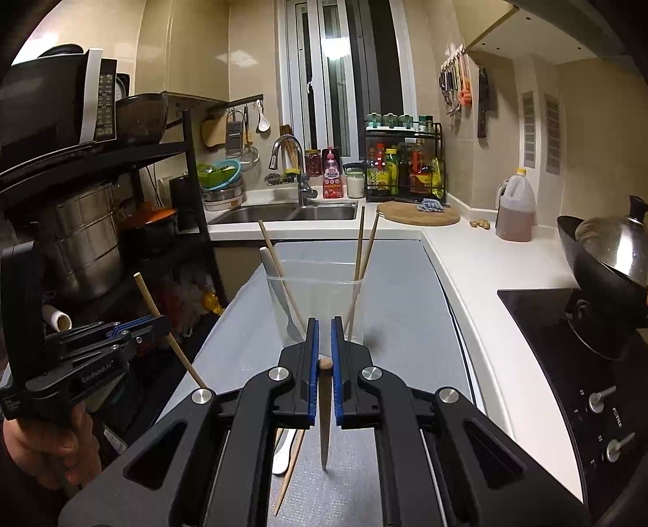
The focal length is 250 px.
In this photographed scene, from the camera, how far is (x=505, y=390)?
8.89 inches

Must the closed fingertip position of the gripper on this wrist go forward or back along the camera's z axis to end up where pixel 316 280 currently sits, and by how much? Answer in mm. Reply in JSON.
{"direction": "forward", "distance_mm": 214}

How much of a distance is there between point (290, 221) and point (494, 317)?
87.3cm

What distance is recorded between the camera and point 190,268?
97.4cm

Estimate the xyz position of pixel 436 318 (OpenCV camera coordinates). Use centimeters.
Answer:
(22.4, 10.6, 45.0)

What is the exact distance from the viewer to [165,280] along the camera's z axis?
83.8cm

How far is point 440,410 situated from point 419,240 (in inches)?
31.16

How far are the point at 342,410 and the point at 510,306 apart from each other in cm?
46.7

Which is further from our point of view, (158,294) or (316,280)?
(158,294)

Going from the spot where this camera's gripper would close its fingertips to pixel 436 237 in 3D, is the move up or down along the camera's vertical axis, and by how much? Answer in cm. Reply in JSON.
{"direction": "up", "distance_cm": 12.1}

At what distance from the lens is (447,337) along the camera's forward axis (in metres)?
0.40

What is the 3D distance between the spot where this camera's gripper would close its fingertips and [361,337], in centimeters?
28.8

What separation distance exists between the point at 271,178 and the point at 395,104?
2.651 ft

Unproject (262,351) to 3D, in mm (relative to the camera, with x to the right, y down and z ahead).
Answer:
(-109, 154, 415)

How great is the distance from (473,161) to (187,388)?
3.463 ft

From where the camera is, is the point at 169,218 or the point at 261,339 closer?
the point at 261,339

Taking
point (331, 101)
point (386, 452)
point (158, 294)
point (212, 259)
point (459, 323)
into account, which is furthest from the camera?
point (331, 101)

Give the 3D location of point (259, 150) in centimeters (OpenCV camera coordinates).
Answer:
(-36.8, -65.9, 129.4)

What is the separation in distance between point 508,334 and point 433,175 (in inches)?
37.43

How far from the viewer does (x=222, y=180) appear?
117.5 centimetres

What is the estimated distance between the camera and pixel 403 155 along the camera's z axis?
3.671 feet

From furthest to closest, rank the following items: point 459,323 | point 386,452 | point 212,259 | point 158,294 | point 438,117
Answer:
1. point 438,117
2. point 212,259
3. point 158,294
4. point 459,323
5. point 386,452

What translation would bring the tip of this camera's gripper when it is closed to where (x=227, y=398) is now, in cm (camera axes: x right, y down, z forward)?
(-3.3, 0.7, -6.0)

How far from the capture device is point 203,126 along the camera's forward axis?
1.24 m

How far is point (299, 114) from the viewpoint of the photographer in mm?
1288

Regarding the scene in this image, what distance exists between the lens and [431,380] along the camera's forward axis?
32.6 centimetres

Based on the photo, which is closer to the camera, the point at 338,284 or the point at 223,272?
the point at 338,284
